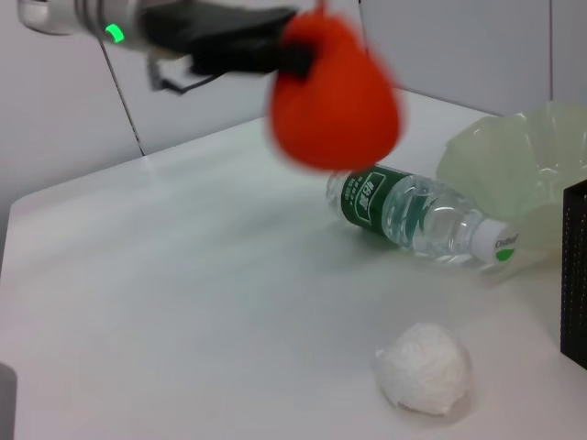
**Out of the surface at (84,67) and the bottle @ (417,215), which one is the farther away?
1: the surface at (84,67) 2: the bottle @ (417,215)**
1

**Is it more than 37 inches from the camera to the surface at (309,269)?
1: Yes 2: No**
2

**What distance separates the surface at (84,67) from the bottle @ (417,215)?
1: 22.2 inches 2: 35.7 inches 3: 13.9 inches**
1

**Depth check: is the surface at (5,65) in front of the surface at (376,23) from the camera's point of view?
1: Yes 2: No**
1

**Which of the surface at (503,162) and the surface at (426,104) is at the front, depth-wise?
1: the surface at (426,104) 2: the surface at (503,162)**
2

